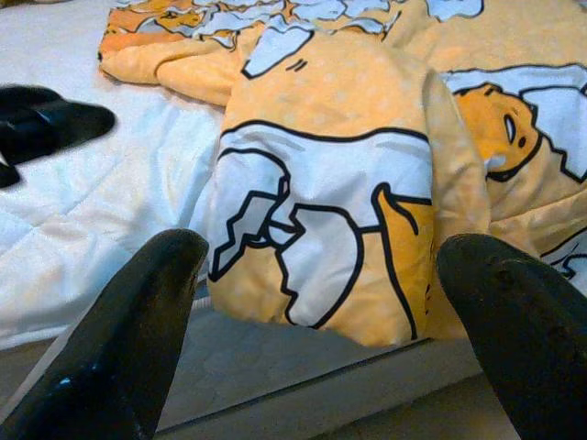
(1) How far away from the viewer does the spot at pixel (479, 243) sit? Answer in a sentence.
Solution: Measured from the camera, the spot at pixel (479, 243) is 3.5 inches away.
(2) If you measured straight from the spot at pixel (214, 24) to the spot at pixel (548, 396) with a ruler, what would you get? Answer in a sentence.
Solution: The real-world distance between the spot at pixel (214, 24) and the spot at pixel (548, 396) is approximately 30.1 inches.
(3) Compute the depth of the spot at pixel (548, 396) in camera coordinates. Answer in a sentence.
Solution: The camera is separated from the spot at pixel (548, 396) by 2.6 inches.
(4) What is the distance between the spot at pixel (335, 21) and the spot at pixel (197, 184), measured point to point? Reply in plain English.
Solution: Straight-line distance, the spot at pixel (335, 21) to the spot at pixel (197, 184): 17.2 inches.
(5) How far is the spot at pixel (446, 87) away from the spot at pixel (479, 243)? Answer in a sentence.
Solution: The segment joining the spot at pixel (446, 87) and the spot at pixel (479, 243) has a length of 12.5 inches.
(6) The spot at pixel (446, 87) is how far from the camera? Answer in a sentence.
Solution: From where the picture was taken, the spot at pixel (446, 87) is about 14.1 inches away.
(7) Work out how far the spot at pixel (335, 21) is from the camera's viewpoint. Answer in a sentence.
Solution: The spot at pixel (335, 21) has a depth from the camera of 24.8 inches.
